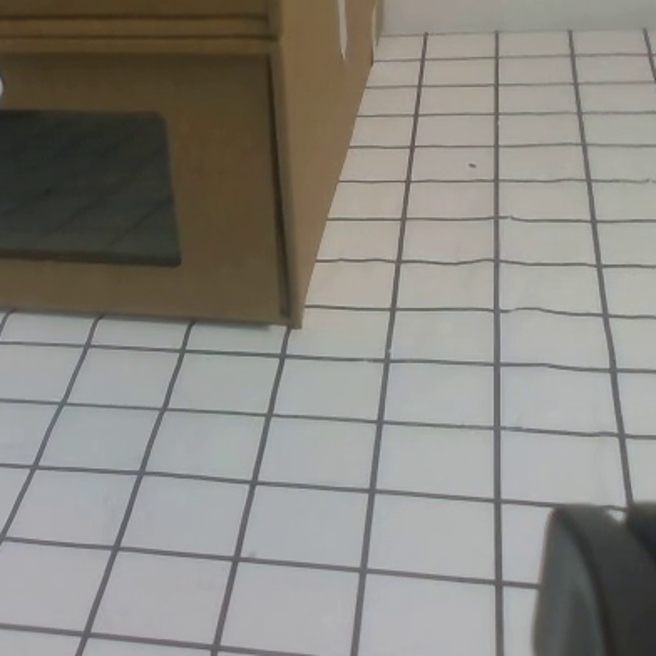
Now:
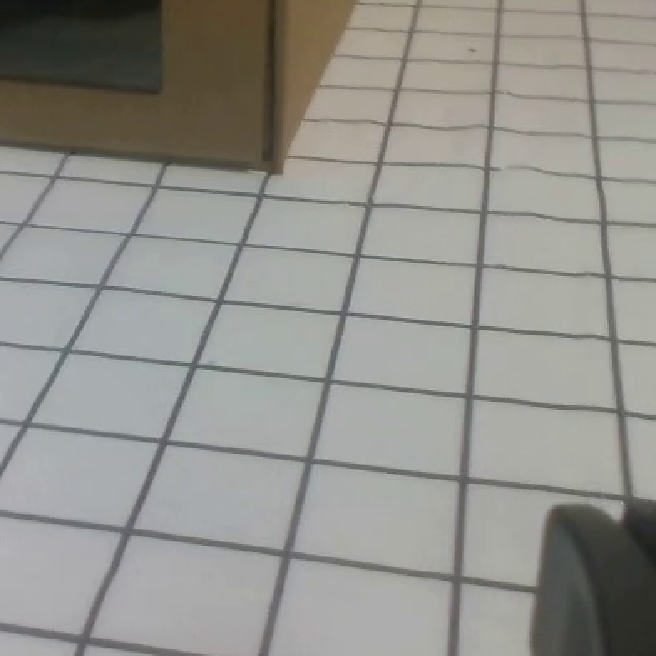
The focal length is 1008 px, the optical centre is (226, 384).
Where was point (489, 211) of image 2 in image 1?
[502, 363]
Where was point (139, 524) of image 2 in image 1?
out of view
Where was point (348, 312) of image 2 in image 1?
[376, 489]
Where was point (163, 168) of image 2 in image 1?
[188, 329]
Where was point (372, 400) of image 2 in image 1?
[406, 591]
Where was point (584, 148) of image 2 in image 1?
[590, 279]
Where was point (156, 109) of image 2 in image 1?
[178, 278]
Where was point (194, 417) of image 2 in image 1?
[241, 619]
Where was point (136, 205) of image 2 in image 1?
[166, 374]
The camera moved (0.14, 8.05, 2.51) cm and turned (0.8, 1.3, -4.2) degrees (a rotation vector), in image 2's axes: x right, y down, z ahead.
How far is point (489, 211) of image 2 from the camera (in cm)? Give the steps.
Match in image 1: (502, 363)
Lens distortion: small
Without the rotation = (502, 363) rotated by (-0.8, -1.3, 4.2) degrees = (478, 396)
Parallax in y = 396 - 211 = 185 px
Pixels from centre = 396 - 384 = 12 px
Depth = (focal length · move down - pixels from centre · move ahead) / parallax = (1008 · 8.05 - 12 · 2.51) / 185 = (8114.4 - 30.12) / 185 = 8084.28 / 185 = 43.7 cm
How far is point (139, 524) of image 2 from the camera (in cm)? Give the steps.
Match in image 1: out of view, so can't triangulate
Depth ≈ 30.9 cm
